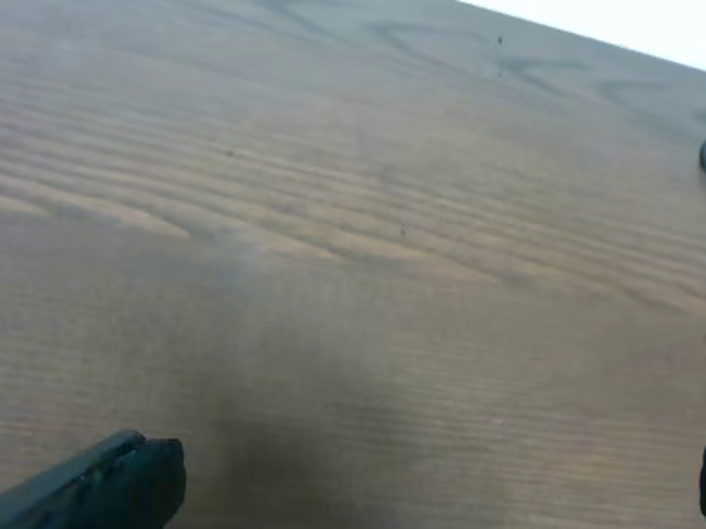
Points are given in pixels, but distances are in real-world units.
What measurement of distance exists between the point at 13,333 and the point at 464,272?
0.202 m

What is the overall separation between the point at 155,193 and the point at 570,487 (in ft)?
0.791

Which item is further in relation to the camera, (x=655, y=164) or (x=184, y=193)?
(x=655, y=164)

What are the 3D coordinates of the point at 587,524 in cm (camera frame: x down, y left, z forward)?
(10.9, -9.7, 23.7)

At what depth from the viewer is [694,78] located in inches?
22.15

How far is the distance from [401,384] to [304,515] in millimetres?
70

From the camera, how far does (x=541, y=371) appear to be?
284 mm

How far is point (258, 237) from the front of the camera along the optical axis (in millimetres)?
309

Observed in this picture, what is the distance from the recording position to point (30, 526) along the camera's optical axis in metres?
0.073

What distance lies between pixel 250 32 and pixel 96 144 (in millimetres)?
157

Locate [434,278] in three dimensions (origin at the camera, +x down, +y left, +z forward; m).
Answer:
(0.007, -0.044, 0.312)

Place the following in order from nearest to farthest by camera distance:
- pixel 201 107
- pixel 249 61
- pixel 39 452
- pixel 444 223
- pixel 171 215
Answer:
pixel 39 452 < pixel 171 215 < pixel 444 223 < pixel 201 107 < pixel 249 61

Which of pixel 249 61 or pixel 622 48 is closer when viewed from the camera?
pixel 249 61

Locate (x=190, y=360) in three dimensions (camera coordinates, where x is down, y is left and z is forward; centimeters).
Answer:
(3.9, 6.5, 25.8)

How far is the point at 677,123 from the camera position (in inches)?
19.13

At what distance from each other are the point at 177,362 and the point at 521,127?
29.4 cm

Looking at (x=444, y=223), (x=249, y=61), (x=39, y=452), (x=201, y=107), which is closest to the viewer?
(x=39, y=452)

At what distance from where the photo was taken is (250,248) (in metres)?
0.302

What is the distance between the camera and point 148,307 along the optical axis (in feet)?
0.890

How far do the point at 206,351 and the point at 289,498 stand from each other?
0.071 meters

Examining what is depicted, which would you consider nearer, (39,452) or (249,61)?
(39,452)

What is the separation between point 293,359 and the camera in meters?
0.266

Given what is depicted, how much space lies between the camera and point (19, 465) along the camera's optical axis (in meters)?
0.222
